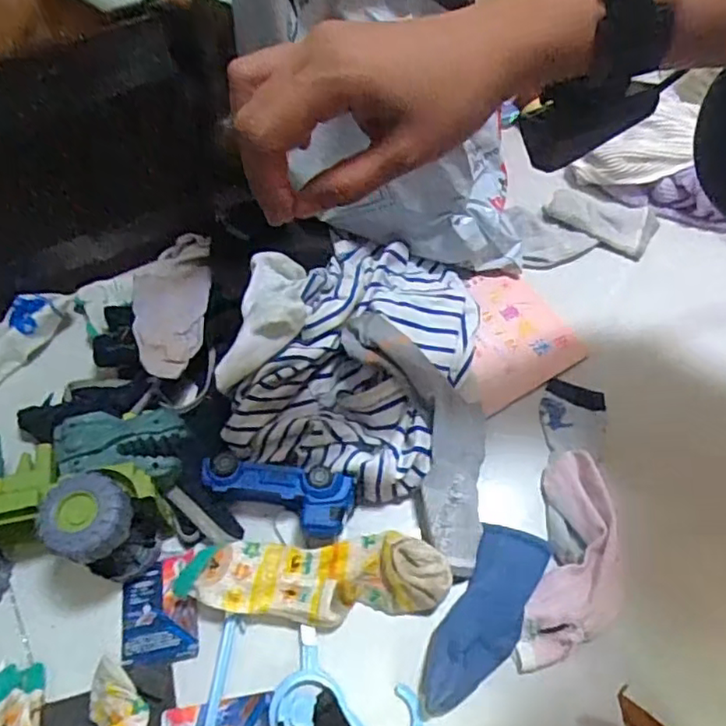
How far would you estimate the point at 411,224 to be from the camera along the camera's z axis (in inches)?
24.55

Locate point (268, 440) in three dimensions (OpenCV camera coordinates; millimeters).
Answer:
(-81, 66, 533)

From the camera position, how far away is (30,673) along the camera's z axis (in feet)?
1.529

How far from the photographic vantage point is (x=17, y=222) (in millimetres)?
590

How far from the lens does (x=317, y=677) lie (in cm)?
47.1

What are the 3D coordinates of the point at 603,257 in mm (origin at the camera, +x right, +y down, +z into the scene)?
(259, -114, 670)

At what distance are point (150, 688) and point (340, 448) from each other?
0.228 meters

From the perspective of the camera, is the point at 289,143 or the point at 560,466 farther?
the point at 560,466

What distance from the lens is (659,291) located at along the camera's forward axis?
2.142 ft

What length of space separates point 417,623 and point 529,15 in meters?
0.424

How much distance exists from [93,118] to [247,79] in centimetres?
30.1

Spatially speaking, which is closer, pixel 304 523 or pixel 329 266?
pixel 304 523

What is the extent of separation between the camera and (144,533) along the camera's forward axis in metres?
0.513

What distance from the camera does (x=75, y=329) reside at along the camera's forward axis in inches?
24.44

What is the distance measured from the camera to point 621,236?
0.678 m

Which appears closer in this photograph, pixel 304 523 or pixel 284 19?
pixel 284 19

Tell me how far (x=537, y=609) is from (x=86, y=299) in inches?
19.89

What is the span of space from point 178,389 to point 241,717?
0.281 m

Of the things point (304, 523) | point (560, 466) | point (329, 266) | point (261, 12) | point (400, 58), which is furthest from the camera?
point (329, 266)

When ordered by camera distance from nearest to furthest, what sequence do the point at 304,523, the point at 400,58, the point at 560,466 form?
the point at 400,58 < the point at 304,523 < the point at 560,466

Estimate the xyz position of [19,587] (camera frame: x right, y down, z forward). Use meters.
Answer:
(-0.276, 0.181, 0.501)

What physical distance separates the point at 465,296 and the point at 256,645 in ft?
1.203

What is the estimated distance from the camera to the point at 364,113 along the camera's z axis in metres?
0.272
